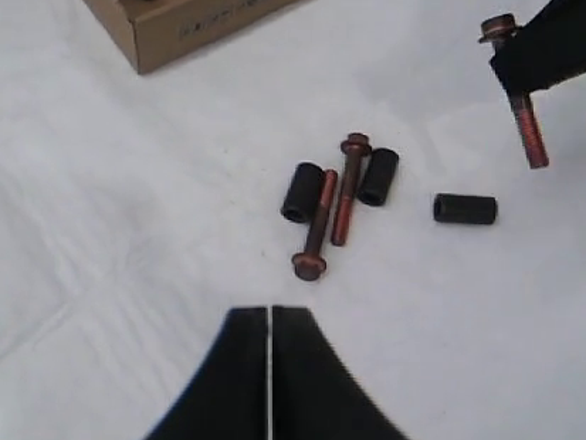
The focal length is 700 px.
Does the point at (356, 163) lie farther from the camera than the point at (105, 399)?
yep
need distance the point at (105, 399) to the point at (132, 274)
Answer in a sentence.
The point at (132, 274) lies at a distance from the point at (105, 399) of about 6.8 centimeters.
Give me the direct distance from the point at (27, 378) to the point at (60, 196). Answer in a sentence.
The distance from the point at (27, 378) to the point at (60, 196) is 10.5 centimeters.
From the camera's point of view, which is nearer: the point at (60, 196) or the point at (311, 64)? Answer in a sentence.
Out of the point at (60, 196) and the point at (311, 64), closest to the camera is the point at (60, 196).
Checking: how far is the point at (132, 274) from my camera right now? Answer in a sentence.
The picture puts the point at (132, 274) at a depth of 39.6 centimeters.
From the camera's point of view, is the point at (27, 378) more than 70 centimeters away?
nope
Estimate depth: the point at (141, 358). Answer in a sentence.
The point at (141, 358) has a depth from the camera of 37.7 centimeters.
